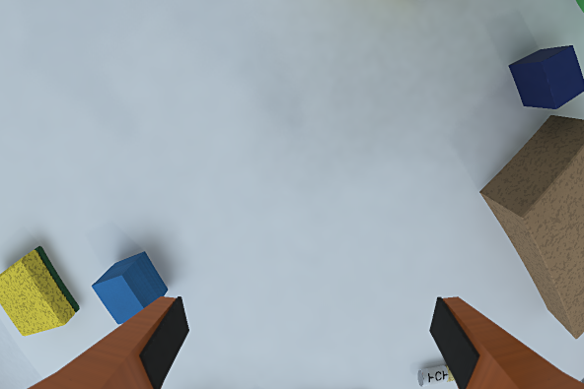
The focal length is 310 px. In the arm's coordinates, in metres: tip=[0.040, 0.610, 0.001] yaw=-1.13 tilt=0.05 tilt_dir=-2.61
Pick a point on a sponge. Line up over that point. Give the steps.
Sponge: pixel (34, 294)
Going straight down, the gripper lands at: (308, 226)
Offset right in the picture: about -0.207 m
Offset up in the picture: about -0.053 m
Picture right, in the arm's axes = (cos(yaw), sin(yaw)) = (cos(-1.13), sin(-1.13)) = (0.427, -0.904)
Picture up, in the arm's axes = (-sin(yaw), cos(yaw)) = (0.904, 0.427)
Move = offset right * picture right + offset up * picture up = -0.207 * (0.427, -0.904) + (-0.053) * (0.904, 0.427) = (-0.136, 0.164) m
Goal = tip + move = (0.040, 0.610) + (-0.136, 0.164) = (-0.096, 0.774) m
Length of the move = sqrt((-0.136)^2 + 0.164^2) = 0.213 m
Lined up before moving (within 0.02 m)? 0.213 >= 0.02, so no
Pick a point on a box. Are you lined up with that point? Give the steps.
Box: pixel (566, 219)
Going straight down, the gripper lands at: (308, 226)
Offset right in the picture: about 0.132 m
Offset up in the picture: about 0.020 m
Picture right, in the arm's axes = (cos(yaw), sin(yaw)) = (cos(-1.13), sin(-1.13)) = (0.427, -0.904)
Picture up, in the arm's axes = (-sin(yaw), cos(yaw)) = (0.904, 0.427)
Move = offset right * picture right + offset up * picture up = 0.132 * (0.427, -0.904) + 0.020 * (0.904, 0.427) = (0.074, -0.111) m
Goal = tip + move = (0.040, 0.610) + (0.074, -0.111) = (0.114, 0.499) m
Length of the move = sqrt(0.074^2 + (-0.111)^2) = 0.133 m
Lined up (within 0.02 m)? 0.133 >= 0.02, so no
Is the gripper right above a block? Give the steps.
Block: pixel (548, 77)
Going straight down, the gripper lands at: (308, 226)
Offset right in the picture: about 0.117 m
Offset up in the picture: about 0.089 m
Picture right, in the arm's axes = (cos(yaw), sin(yaw)) = (cos(-1.13), sin(-1.13)) = (0.427, -0.904)
Picture up, in the arm's axes = (-sin(yaw), cos(yaw)) = (0.904, 0.427)
Move = offset right * picture right + offset up * picture up = 0.117 * (0.427, -0.904) + 0.089 * (0.904, 0.427) = (0.130, -0.068) m
Goal = tip + move = (0.040, 0.610) + (0.130, -0.068) = (0.170, 0.542) m
Length of the move = sqrt(0.130^2 + (-0.068)^2) = 0.147 m
Lined up (within 0.02 m)? 0.147 >= 0.02, so no
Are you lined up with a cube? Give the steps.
Cube: pixel (129, 287)
Going straight down, the gripper lands at: (308, 226)
Offset right in the picture: about -0.099 m
Offset up in the picture: about -0.026 m
Picture right, in the arm's axes = (cos(yaw), sin(yaw)) = (cos(-1.13), sin(-1.13)) = (0.427, -0.904)
Picture up, in the arm's axes = (-sin(yaw), cos(yaw)) = (0.904, 0.427)
Move = offset right * picture right + offset up * picture up = -0.099 * (0.427, -0.904) + (-0.026) * (0.904, 0.427) = (-0.066, 0.078) m
Goal = tip + move = (0.040, 0.610) + (-0.066, 0.078) = (-0.026, 0.688) m
Length of the move = sqrt((-0.066)^2 + 0.078^2) = 0.102 m
Lined up (within 0.02 m)? 0.102 >= 0.02, so no
